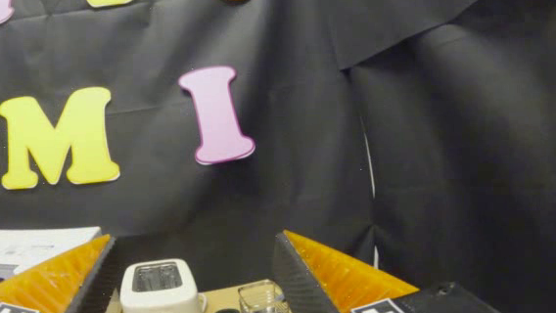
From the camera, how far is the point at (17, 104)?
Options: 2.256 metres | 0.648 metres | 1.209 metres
0.648 metres
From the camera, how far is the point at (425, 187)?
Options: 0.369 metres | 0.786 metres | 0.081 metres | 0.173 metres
0.786 metres
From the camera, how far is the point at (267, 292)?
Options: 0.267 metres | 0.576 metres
0.576 metres
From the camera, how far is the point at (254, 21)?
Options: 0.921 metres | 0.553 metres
0.921 metres
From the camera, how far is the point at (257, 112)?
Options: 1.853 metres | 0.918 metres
0.918 metres
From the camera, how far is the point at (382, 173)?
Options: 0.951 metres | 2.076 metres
0.951 metres
